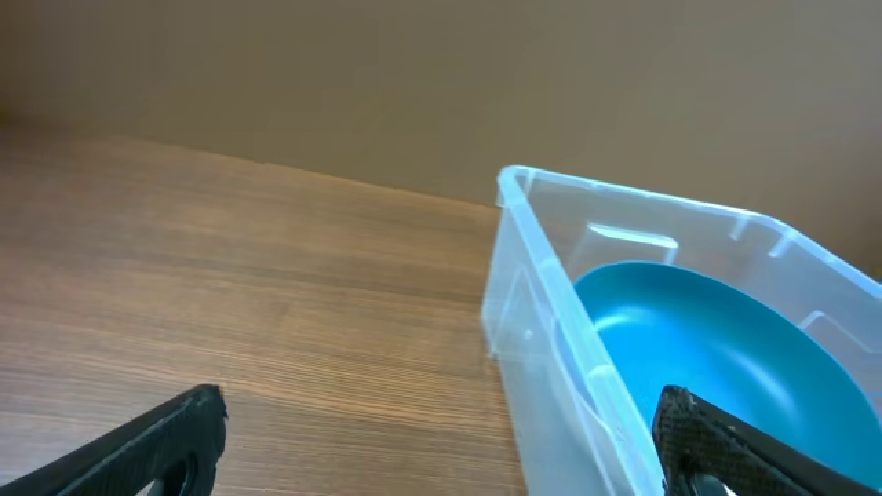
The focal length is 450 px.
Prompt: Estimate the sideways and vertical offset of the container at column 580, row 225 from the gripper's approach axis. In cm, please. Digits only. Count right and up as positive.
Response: [12.3, -8.3]

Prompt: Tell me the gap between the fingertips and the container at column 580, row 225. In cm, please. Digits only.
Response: 32.9

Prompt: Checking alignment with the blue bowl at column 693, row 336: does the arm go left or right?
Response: right

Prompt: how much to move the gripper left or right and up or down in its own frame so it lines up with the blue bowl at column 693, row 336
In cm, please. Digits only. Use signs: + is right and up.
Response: [20.7, -15.4]

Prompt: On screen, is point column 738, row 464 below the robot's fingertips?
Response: yes

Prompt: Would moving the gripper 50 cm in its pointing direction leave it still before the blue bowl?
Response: no

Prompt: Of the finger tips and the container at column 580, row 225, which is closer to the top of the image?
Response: the container at column 580, row 225

